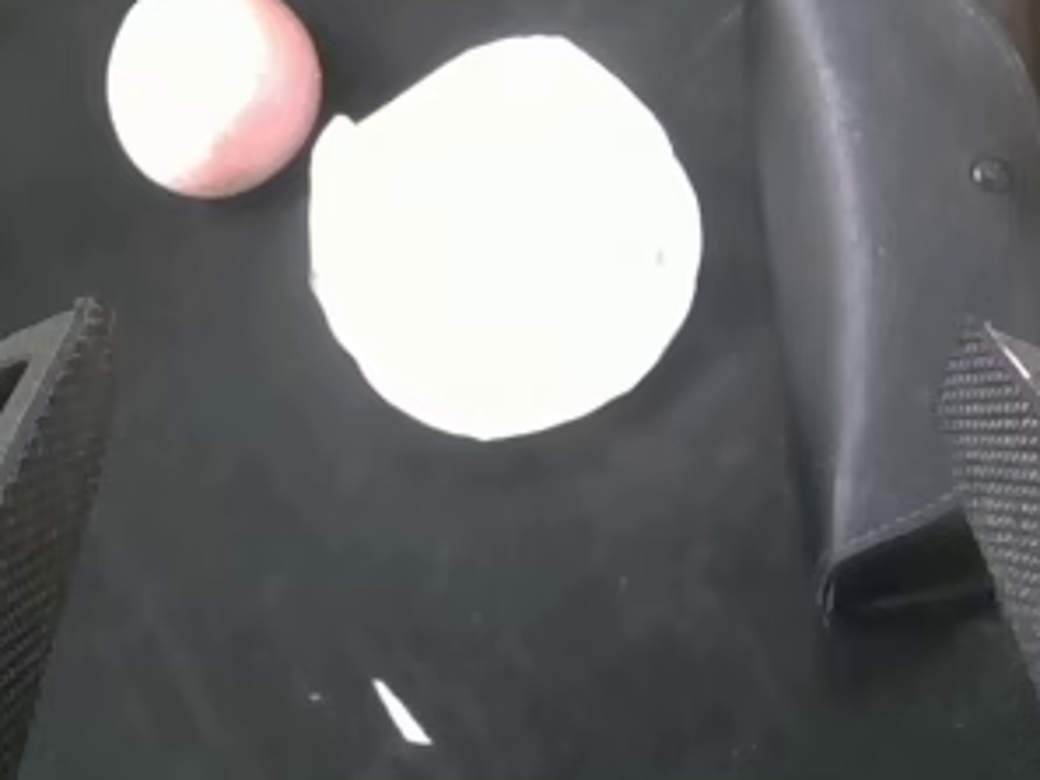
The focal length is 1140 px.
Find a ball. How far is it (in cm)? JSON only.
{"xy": [211, 68], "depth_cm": 34.0}
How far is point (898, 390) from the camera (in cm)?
23.9
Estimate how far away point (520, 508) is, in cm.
29.7
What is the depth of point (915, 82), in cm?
26.6
